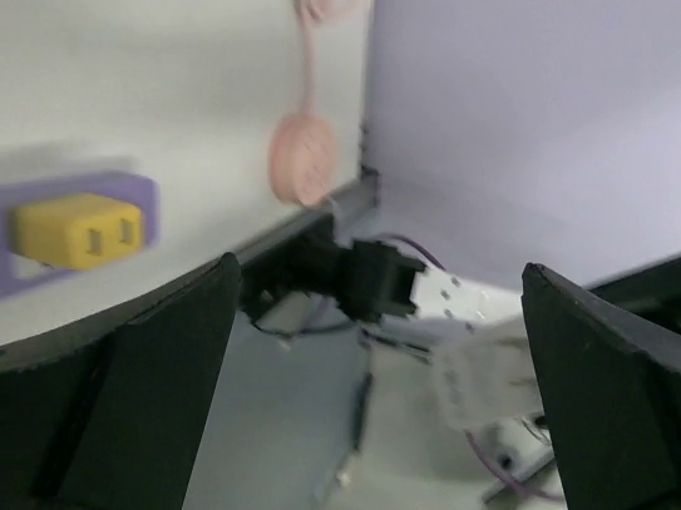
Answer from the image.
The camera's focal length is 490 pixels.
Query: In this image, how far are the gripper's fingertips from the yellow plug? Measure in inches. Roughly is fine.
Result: 6
